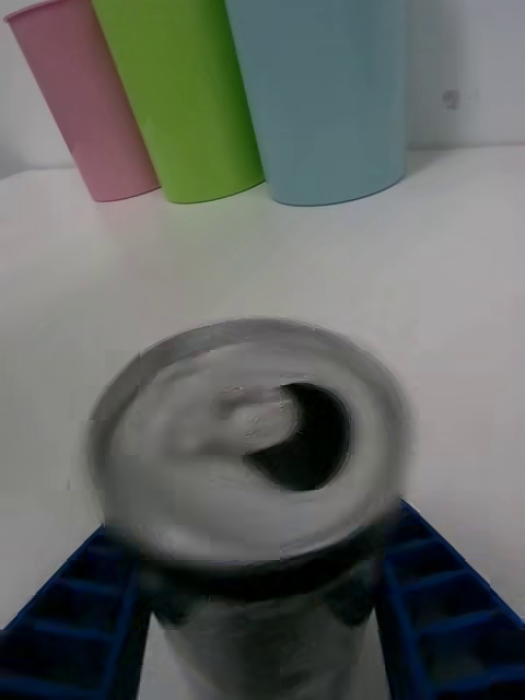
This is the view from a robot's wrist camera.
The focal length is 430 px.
Looking at point (117,364) and point (377,54), what sits nearer the lens is point (117,364).
The depth of point (42,50) is 50cm.
Of point (508,170) and point (228,317), the one sitting further away is point (508,170).
Along the camera's viewing axis, point (116,6) is 40cm out.
The real-world distance between point (39,324) and point (377,54) is approximately 35cm.
The estimated depth of point (39,324) from the camera is 35cm.
